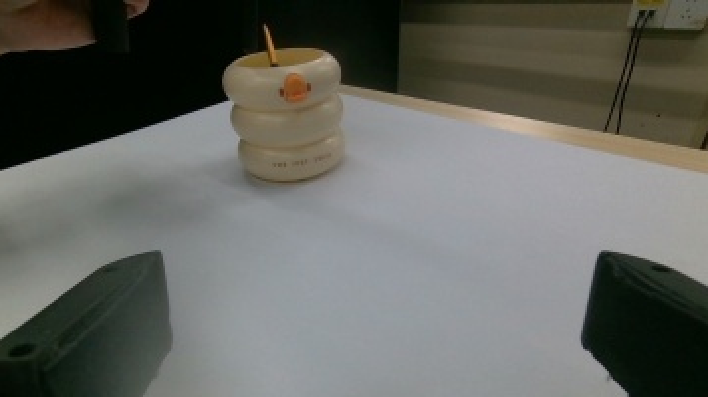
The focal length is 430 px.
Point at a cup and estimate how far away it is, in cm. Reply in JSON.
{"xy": [286, 100], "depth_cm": 33.9}
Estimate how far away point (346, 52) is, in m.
1.243
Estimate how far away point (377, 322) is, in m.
0.236
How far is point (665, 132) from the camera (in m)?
1.223
